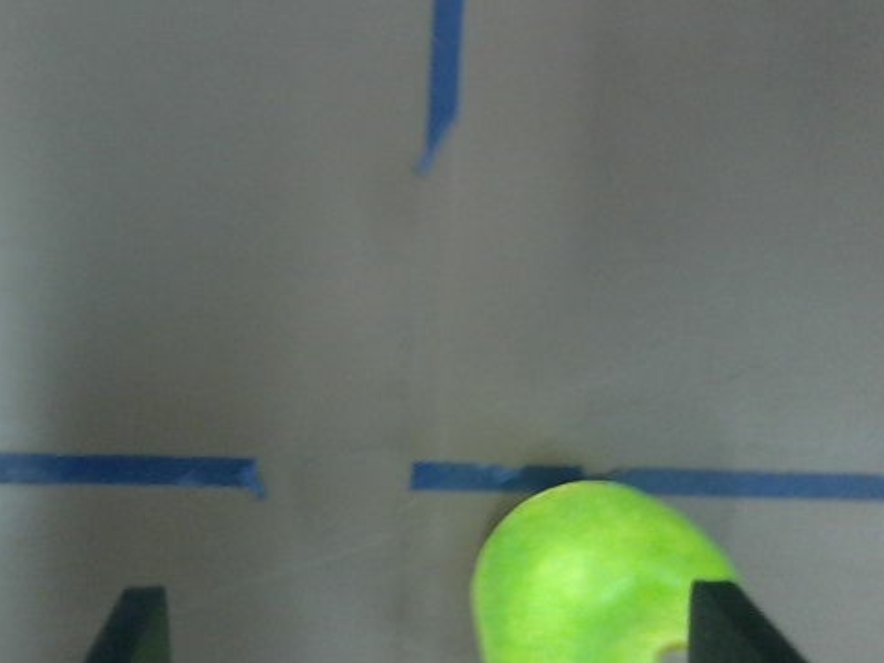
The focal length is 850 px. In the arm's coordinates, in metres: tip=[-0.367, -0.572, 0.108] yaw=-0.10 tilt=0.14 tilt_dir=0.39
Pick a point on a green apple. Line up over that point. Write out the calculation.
Green apple: pixel (586, 571)
Where the gripper would land: (351, 456)
Offset right in the image ≈ 0.060 m
Offset up in the image ≈ -0.023 m
Image right, in the arm's axes = (cos(yaw), sin(yaw)) = (cos(-0.10), sin(-0.10)) = (0.995, -0.100)
Image up, in the arm's axes = (-sin(yaw), cos(yaw)) = (0.100, 0.995)
Move = offset right × image right + offset up × image up = 0.060 × (0.995, -0.100) + (-0.023) × (0.100, 0.995) = (0.057, -0.029) m
Target = tip + move = (-0.367, -0.572) + (0.057, -0.029) = (-0.310, -0.601) m
Distance to move = √(0.057² + (-0.029)²) = 0.064 m
Lined up already (within 0.02 m)? 0.064 ≥ 0.02, so no
